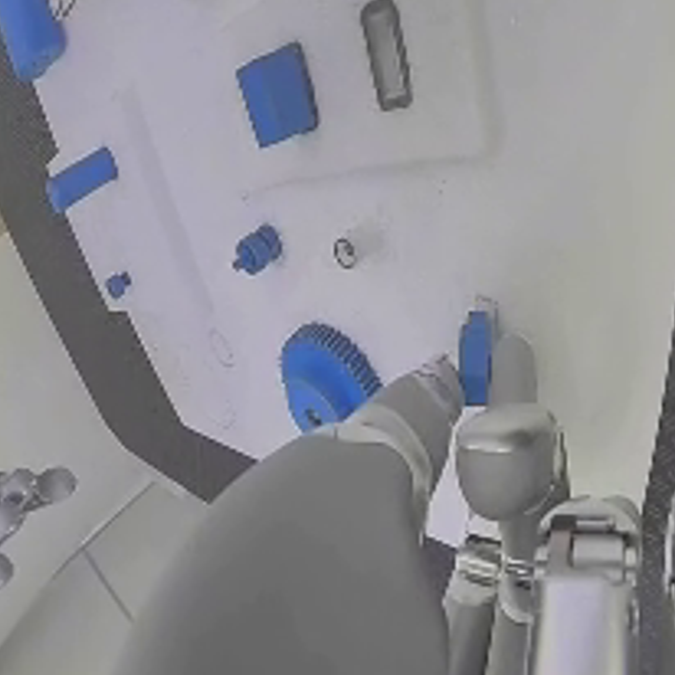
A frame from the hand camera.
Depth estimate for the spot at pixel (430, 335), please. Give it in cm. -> 16.2 centimetres
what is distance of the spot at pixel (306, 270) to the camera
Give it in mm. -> 193 millimetres
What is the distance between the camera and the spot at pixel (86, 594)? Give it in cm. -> 134.4 centimetres
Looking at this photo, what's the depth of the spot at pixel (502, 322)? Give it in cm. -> 14.0 centimetres
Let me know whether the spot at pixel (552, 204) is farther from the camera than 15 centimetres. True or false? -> False
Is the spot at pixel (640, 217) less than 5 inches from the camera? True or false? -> True
